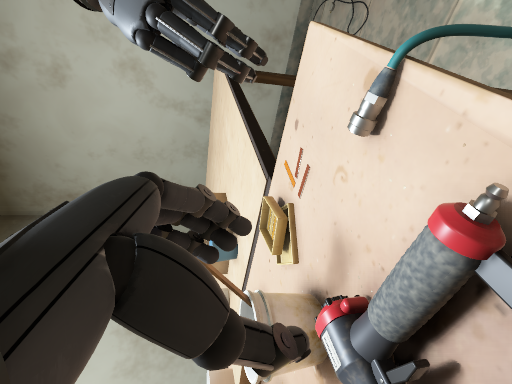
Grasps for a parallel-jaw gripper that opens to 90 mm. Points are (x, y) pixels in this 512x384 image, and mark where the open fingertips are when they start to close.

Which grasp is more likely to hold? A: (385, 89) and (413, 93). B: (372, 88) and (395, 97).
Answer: B

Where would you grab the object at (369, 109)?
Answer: [[365, 89], [401, 102]]

